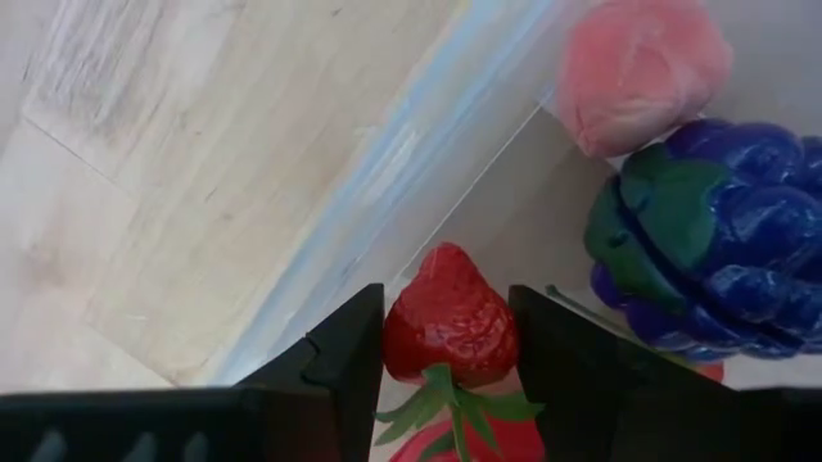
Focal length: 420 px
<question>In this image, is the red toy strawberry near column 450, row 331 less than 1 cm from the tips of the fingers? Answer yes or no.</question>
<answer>No</answer>
